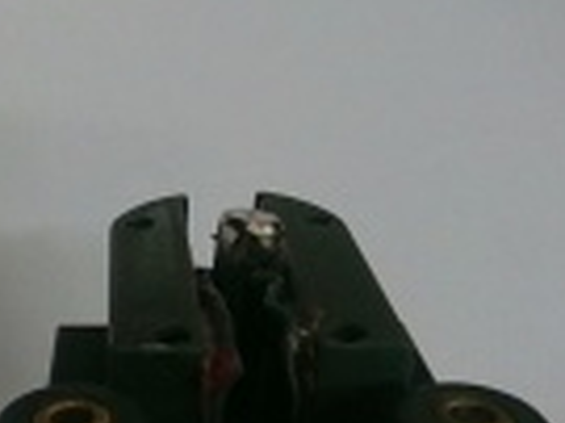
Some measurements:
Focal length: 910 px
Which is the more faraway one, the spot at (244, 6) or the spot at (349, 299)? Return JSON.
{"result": "spot at (244, 6)"}
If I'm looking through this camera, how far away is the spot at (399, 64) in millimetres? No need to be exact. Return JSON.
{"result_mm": 237}
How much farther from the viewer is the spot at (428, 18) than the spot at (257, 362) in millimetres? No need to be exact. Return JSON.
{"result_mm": 170}
